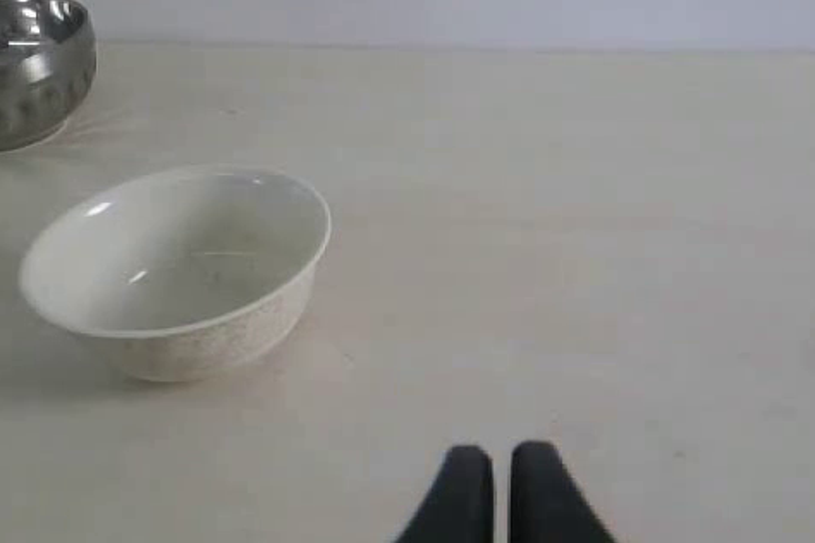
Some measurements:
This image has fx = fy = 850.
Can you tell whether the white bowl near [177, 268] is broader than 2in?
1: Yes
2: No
1
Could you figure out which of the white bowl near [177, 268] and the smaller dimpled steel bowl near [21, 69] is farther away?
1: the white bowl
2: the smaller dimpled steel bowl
2
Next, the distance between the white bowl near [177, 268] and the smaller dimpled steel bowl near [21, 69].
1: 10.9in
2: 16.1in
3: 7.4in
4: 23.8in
3
